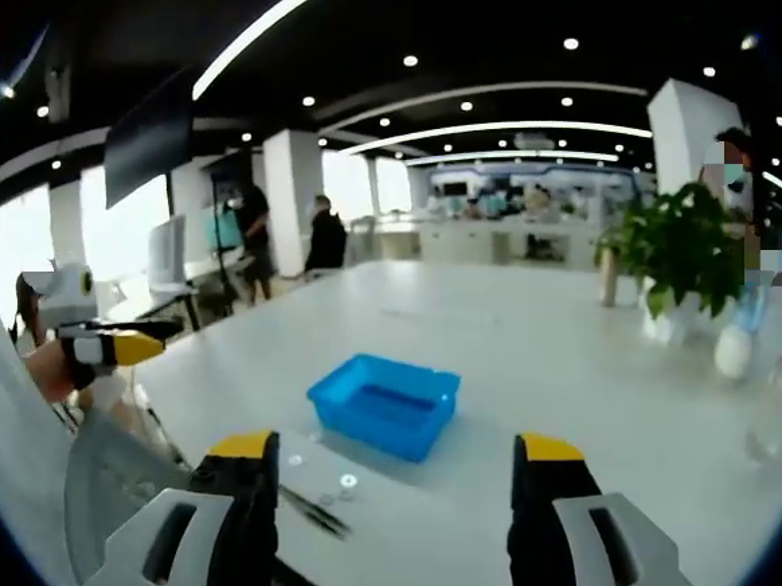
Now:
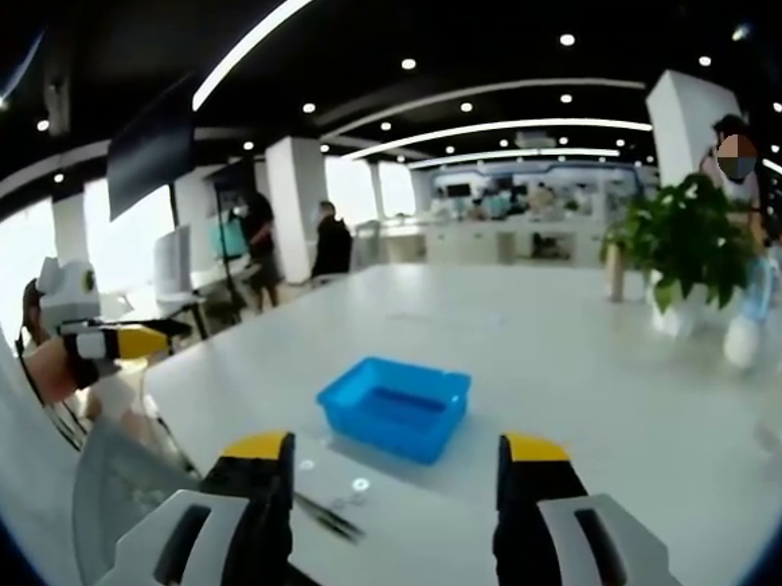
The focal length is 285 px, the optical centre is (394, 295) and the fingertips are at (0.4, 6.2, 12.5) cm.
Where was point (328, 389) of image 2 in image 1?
[319, 384]
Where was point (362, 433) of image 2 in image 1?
[352, 430]
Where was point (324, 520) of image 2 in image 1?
[312, 516]
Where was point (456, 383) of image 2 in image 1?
[445, 382]
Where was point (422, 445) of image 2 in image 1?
[411, 443]
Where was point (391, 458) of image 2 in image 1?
[380, 456]
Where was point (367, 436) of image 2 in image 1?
[357, 432]
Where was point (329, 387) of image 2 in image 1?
[320, 383]
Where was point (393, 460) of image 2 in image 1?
[382, 457]
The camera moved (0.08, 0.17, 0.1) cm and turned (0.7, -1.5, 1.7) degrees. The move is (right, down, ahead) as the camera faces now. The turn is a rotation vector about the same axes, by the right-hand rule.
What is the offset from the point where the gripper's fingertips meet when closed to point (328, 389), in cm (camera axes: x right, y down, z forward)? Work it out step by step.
Same point in image 1: (319, 384)
Lens distortion: small
With the camera's turn undone = (319, 384) rotated by (-0.7, 1.5, -1.7) degrees = (329, 389)
Shift in x = 329 - 328 = 1 px, too small to triangulate
Estimated depth ≈ 36.0 cm
Right of the camera ≈ -8.8 cm
Down from the camera ≈ 12.5 cm
Offset = (right, down, depth) - fingertips = (-8.8, 12.5, 36.0) - (0.4, 6.2, 12.5) = (-9.2, 6.3, 23.5) cm
Would closing now pinch that exact spot? no
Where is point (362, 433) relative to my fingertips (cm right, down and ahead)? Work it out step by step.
Same point in image 1: (352, 430)
Lens distortion: small
With the camera's turn undone = (352, 430) rotated by (-0.7, 1.5, -1.7) degrees = (363, 435)
Shift in y = 435 - 433 = 2 px, too small to triangulate
Estimated depth ≈ 32.3 cm
Right of the camera ≈ -4.0 cm
Down from the camera ≈ 17.1 cm
Offset = (right, down, depth) - fingertips = (-4.0, 17.1, 32.3) - (0.4, 6.2, 12.5) = (-4.4, 10.9, 19.8) cm
Would closing now pinch that exact spot? no
